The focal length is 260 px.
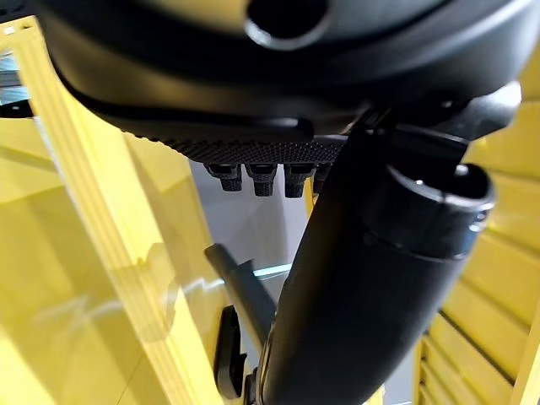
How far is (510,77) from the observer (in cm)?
5.3

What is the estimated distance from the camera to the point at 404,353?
2.94 inches

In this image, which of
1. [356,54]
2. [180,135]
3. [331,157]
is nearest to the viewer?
[356,54]

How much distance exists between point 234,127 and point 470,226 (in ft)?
0.190

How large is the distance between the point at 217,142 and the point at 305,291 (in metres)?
0.052

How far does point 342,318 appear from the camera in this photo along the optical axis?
74 millimetres

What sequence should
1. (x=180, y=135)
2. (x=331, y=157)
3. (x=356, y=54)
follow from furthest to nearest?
(x=331, y=157) > (x=180, y=135) > (x=356, y=54)

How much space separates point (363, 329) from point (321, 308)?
1.3 centimetres

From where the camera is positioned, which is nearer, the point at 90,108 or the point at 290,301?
the point at 90,108

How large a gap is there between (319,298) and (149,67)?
6.9 centimetres

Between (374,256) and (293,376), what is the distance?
0.176 ft

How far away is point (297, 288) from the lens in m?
0.082

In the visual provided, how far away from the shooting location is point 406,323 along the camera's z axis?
0.068 meters

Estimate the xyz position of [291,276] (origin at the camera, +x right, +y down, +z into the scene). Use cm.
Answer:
(0.3, 2.2, 8.9)

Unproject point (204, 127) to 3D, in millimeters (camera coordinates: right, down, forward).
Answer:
(-19, -20, 61)

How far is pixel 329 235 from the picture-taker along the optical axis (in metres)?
0.069

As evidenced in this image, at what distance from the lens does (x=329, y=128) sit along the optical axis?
66 millimetres

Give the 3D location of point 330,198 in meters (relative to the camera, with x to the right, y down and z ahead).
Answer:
(0.013, -0.004, 0.070)

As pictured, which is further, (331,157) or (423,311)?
(331,157)

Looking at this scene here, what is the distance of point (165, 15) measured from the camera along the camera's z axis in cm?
4.0

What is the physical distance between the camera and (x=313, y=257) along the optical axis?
0.248 ft

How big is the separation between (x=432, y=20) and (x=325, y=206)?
0.044 meters
